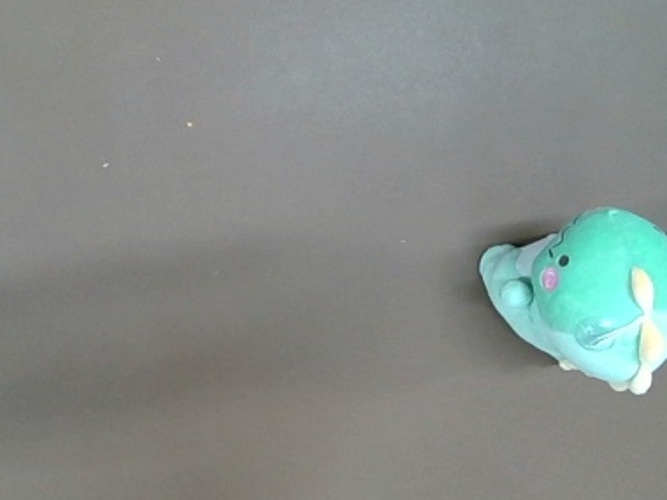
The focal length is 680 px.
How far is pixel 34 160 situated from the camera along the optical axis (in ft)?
1.941

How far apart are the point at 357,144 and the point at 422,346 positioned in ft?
0.646

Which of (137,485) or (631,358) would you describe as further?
(137,485)

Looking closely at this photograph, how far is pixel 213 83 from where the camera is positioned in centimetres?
59.1

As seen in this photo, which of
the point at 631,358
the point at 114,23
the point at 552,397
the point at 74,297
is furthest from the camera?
the point at 552,397

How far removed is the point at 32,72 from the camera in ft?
1.902

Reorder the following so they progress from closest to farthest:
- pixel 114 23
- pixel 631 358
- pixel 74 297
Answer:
1. pixel 631 358
2. pixel 114 23
3. pixel 74 297

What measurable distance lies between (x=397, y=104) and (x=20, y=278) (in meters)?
0.376

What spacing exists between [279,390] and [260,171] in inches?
8.16

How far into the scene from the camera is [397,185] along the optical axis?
0.616 metres

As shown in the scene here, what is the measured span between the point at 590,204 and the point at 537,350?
5.60 inches

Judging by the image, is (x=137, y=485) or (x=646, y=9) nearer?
(x=646, y=9)

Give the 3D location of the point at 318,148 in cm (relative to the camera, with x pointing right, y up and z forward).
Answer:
(-1.4, 8.9, 60.6)

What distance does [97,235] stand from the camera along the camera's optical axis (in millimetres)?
606

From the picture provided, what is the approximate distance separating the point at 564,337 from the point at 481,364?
16.5 centimetres

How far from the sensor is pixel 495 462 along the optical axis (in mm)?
667

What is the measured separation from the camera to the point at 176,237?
0.611m

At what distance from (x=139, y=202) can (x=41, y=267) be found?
4.36 inches

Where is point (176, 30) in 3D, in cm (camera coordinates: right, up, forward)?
(-13.5, 18.7, 58.2)

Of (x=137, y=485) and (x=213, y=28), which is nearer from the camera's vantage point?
(x=213, y=28)

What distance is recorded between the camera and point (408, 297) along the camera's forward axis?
633 millimetres

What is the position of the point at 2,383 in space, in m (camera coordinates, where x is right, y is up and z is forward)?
(-0.316, -0.127, 0.624)

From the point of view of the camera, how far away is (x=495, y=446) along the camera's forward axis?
2.178ft
